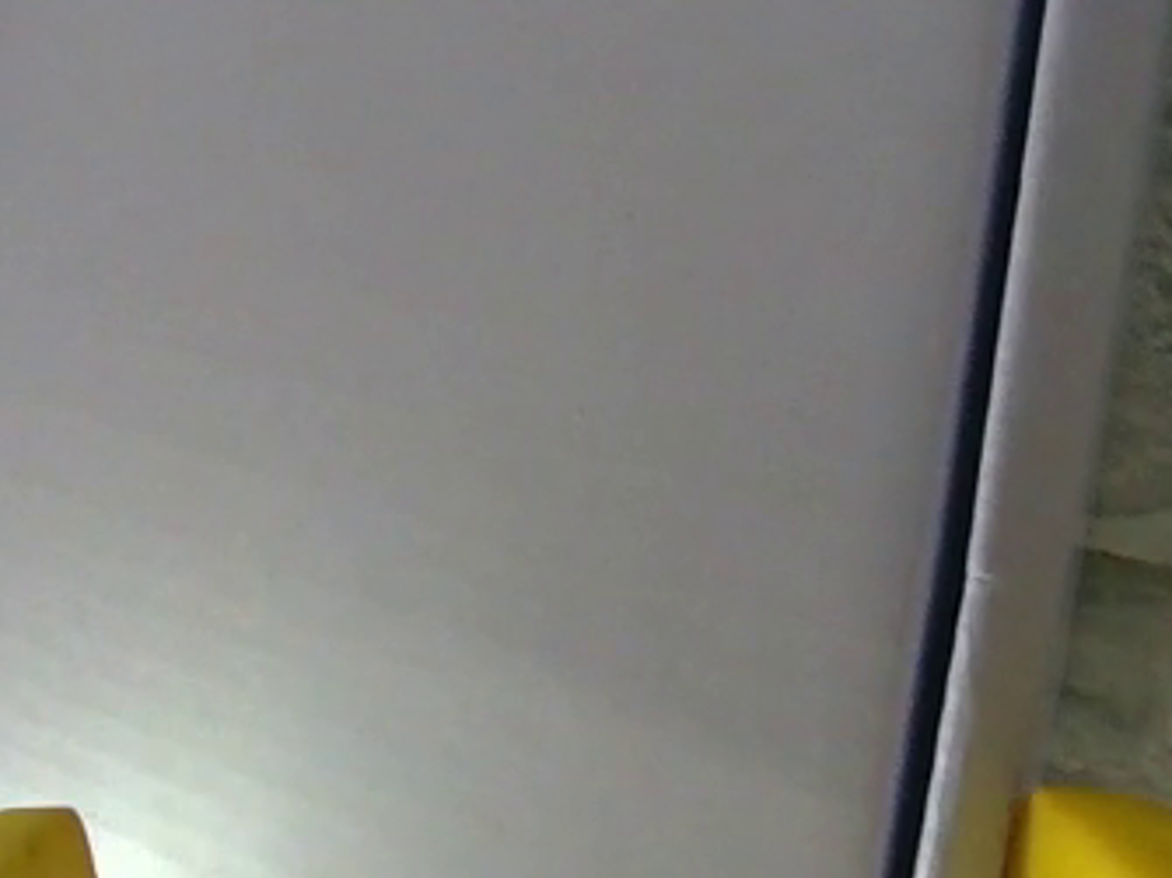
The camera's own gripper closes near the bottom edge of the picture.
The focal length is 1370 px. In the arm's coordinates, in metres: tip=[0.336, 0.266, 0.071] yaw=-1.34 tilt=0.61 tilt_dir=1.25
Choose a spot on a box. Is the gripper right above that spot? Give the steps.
Box: pixel (341, 215)
Where the gripper would land: (620, 805)
Offset right in the picture ≈ -0.025 m
Offset up in the picture ≈ 0.044 m
Picture right, in the arm's axes = (cos(yaw), sin(yaw)) = (cos(-1.34), sin(-1.34)) = (0.229, -0.973)
Picture up, in the arm's axes = (-sin(yaw), cos(yaw)) = (0.973, 0.229)
Move = offset right × picture right + offset up × picture up = -0.025 × (0.229, -0.973) + 0.044 × (0.973, 0.229) = (0.037, 0.034) m
Target = tip + move = (0.336, 0.266) + (0.037, 0.034) = (0.373, 0.300) m
Length of the move = √(0.037² + 0.034²) = 0.050 m
Lined up (within 0.02 m)? 0.050 ≥ 0.02, so no
